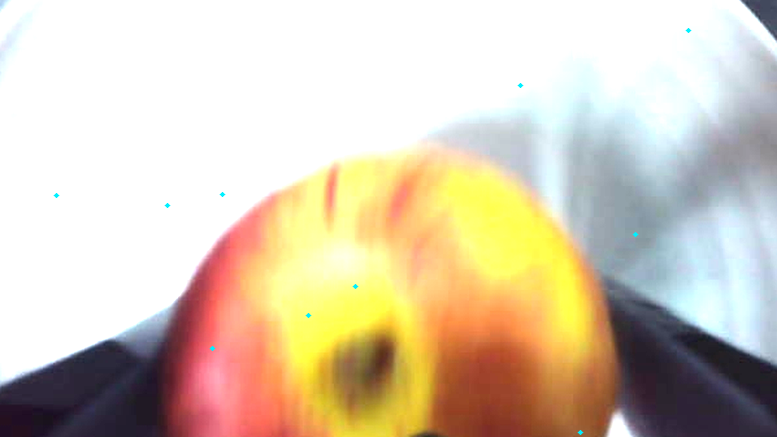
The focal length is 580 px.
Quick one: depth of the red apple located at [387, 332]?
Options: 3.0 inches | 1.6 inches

3.0 inches

